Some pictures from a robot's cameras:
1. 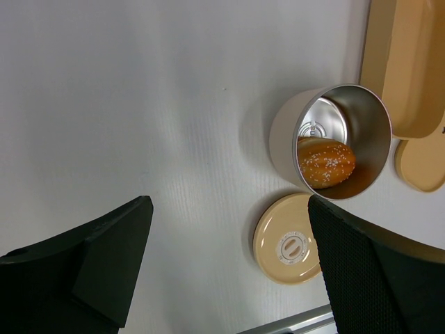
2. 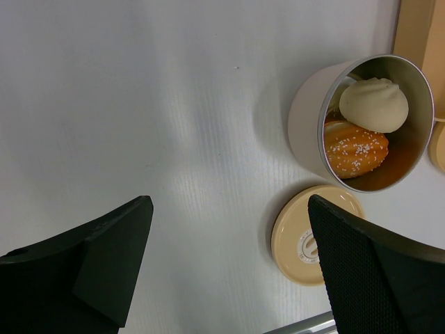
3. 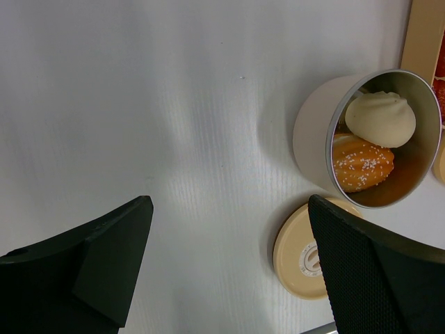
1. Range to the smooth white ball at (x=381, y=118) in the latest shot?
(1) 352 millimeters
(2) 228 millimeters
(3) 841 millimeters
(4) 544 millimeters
2
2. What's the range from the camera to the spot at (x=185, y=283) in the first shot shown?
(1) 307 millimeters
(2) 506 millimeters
1
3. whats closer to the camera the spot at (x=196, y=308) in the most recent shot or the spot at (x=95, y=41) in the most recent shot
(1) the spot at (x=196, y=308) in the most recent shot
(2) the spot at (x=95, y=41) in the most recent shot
2
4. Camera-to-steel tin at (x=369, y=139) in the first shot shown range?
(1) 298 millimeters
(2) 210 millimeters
1
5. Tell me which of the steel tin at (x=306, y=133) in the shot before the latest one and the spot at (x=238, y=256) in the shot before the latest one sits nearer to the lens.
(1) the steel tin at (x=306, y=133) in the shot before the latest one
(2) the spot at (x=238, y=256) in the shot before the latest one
1
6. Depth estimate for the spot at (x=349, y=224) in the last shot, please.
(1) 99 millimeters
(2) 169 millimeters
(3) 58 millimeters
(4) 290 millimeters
1
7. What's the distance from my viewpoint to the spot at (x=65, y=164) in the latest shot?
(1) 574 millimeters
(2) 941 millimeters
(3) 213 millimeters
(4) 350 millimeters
3
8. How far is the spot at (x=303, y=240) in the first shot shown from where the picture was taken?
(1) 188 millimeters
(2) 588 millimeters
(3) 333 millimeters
3
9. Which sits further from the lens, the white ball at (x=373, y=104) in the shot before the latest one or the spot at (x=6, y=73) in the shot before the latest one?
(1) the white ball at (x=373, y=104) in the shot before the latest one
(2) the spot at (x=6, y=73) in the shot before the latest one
1
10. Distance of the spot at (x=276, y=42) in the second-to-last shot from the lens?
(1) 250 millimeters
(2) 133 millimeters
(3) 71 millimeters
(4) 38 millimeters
1
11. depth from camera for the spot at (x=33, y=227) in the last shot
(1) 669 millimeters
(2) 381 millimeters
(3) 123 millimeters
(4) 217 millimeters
4
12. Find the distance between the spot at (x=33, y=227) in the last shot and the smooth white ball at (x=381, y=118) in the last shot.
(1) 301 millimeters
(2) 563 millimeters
1
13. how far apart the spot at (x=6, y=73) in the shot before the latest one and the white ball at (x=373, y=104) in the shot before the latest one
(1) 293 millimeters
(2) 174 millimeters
1
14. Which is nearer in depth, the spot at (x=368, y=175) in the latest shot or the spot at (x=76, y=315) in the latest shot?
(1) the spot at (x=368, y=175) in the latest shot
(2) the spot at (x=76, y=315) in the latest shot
2
